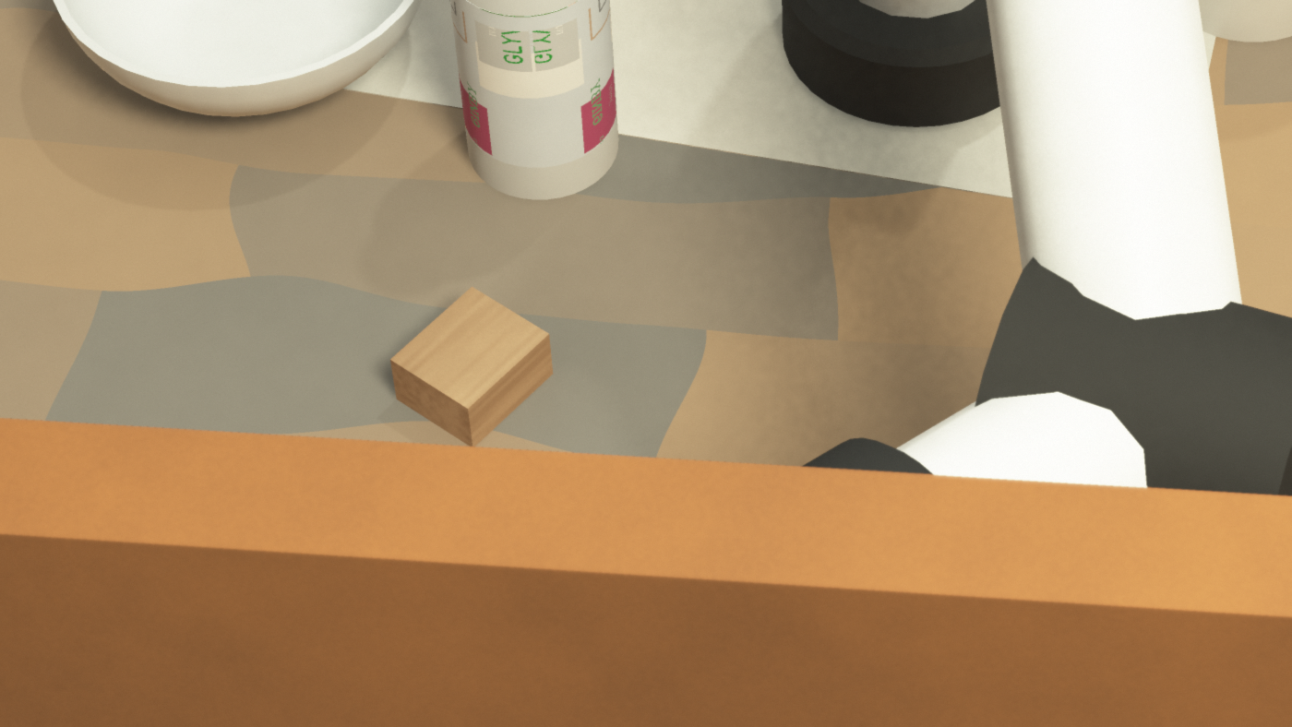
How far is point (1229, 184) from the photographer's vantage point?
102.5 cm

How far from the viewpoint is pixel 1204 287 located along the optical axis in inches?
29.74

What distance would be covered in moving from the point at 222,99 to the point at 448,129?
7.8cm

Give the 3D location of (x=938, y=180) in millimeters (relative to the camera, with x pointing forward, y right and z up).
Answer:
(1031, 93, 59)

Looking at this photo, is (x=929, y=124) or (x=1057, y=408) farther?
(x=929, y=124)

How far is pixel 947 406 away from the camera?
972mm

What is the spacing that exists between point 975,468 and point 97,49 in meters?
0.407

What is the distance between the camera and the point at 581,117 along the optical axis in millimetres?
1011

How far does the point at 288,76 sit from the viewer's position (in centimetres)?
101.5

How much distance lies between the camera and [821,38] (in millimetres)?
1031

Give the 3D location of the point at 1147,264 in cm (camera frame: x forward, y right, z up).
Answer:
(75.2, 11.7, 2.3)

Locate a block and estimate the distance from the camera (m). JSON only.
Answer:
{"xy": [472, 366], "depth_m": 0.964}

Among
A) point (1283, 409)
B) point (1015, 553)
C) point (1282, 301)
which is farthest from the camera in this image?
point (1282, 301)

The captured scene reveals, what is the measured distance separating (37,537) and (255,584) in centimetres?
3.0

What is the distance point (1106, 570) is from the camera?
16.78 inches

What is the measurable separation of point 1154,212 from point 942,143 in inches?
11.43

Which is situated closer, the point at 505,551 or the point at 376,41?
the point at 505,551

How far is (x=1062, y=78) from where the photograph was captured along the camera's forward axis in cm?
76.3
